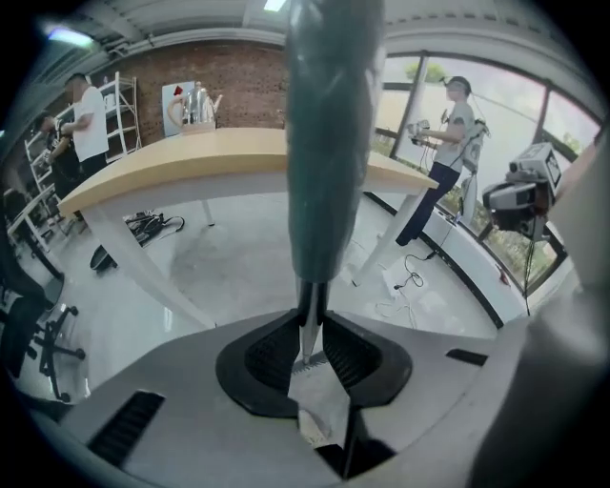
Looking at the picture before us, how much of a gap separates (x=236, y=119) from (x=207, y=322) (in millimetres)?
2723

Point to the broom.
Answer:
(325, 143)

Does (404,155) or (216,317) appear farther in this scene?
(404,155)

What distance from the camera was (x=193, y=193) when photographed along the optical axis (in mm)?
158

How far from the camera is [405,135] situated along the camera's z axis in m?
1.382

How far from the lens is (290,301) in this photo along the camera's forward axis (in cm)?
71.1

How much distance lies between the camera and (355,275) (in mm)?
843

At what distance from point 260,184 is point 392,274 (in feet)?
3.445

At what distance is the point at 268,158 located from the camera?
0.164 meters

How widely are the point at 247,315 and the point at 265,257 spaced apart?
364 mm

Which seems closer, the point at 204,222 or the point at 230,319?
the point at 230,319

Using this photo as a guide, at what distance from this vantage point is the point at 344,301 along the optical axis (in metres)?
0.763

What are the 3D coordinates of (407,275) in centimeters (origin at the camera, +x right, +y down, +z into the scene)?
(78.7, 25.2, 96.5)

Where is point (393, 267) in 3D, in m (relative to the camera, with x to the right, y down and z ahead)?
(0.676, 0.185, 1.006)

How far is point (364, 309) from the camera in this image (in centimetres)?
74.4

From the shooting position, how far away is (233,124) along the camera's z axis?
1.769 m

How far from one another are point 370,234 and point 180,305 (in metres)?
1.389
